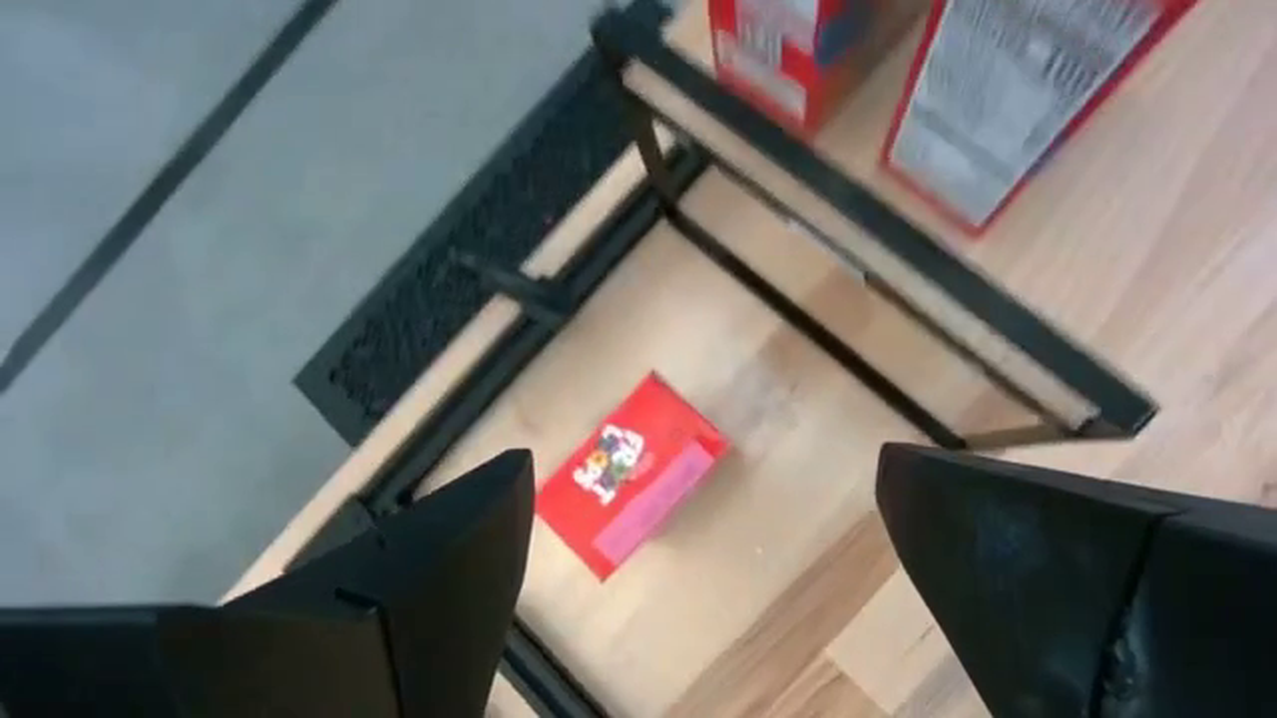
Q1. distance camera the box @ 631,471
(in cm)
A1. 24 centimeters

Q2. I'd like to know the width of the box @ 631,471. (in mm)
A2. 40 millimeters

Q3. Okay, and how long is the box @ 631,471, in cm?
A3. 7 centimeters

